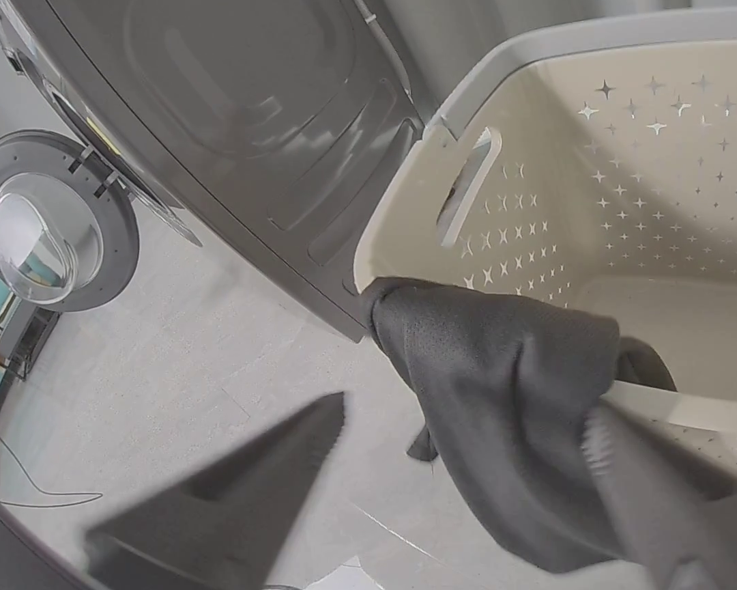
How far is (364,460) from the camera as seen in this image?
0.515 meters

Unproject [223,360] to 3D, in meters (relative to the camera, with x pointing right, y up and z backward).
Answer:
(-0.342, -0.160, -0.850)

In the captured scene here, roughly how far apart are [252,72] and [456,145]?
0.302 meters

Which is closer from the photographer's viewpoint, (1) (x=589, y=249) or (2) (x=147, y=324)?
(1) (x=589, y=249)

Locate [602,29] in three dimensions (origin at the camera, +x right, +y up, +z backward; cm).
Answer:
(16.4, 18.9, -17.1)

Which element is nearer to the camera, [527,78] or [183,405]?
[527,78]

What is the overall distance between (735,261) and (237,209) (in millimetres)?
582

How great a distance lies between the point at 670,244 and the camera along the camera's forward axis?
301 millimetres

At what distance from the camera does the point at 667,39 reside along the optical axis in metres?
0.147

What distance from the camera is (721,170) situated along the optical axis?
19.1cm

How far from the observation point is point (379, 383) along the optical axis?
569mm

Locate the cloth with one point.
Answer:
(509, 399)

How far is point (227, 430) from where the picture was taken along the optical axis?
2.352 ft

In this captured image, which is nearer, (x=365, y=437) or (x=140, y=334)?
(x=365, y=437)

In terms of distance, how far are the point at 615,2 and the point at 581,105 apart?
14.27 inches

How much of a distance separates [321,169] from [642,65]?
40.3cm

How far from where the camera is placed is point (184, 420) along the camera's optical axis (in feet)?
2.683

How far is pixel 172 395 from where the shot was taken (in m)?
0.907
